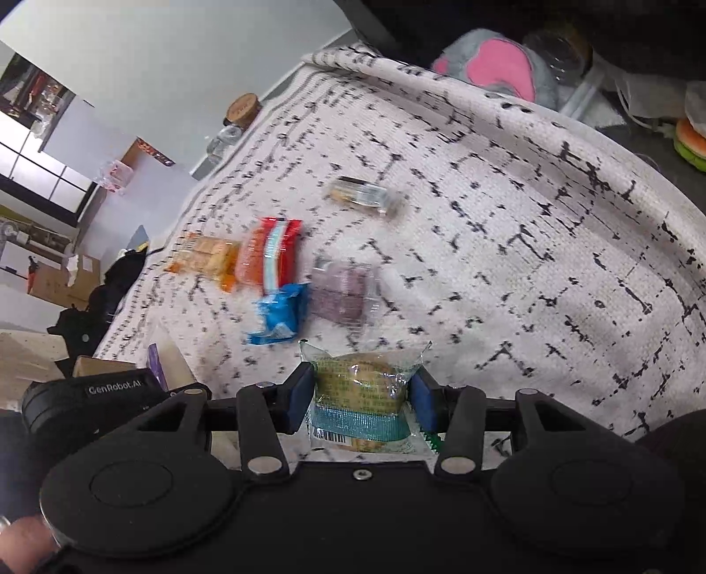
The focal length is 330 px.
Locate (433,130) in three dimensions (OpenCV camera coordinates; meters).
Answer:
(0.051, -0.118, 0.218)

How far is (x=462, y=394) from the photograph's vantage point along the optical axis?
0.089 meters

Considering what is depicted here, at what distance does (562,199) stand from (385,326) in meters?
0.134

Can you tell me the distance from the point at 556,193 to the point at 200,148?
4.240ft

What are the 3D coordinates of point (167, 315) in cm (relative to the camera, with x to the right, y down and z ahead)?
(-21.7, 2.7, 31.8)

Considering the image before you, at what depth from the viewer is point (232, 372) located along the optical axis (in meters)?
0.252

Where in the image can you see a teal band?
(362,422)

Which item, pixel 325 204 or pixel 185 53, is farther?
pixel 185 53

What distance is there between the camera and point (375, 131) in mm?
240

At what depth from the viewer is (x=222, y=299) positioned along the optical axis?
27.5 centimetres

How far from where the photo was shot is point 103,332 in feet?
3.525

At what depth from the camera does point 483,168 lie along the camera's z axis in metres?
0.193

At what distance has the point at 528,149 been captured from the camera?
0.165 meters

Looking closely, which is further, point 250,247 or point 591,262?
point 250,247

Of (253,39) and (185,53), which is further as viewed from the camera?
(253,39)

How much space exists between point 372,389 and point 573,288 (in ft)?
0.388

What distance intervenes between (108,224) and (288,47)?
1651 millimetres

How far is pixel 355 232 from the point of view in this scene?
22.2 centimetres
